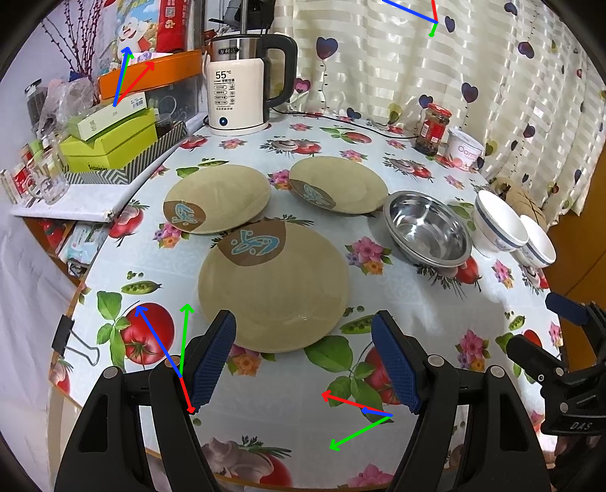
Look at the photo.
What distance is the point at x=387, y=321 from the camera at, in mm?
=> Around 101 millimetres
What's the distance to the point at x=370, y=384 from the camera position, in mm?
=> Around 175 millimetres
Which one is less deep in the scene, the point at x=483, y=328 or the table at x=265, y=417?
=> The table at x=265, y=417
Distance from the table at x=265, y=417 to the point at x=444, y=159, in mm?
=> Around 672 millimetres
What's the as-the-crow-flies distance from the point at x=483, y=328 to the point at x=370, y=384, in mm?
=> Around 170 millimetres
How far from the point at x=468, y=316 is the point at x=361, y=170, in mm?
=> Around 277 millimetres
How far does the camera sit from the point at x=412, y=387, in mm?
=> Around 65 millimetres
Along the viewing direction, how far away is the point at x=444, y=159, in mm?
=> Around 509 millimetres
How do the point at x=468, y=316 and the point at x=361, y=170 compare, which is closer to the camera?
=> The point at x=468, y=316
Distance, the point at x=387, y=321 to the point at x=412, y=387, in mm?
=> Around 39 millimetres
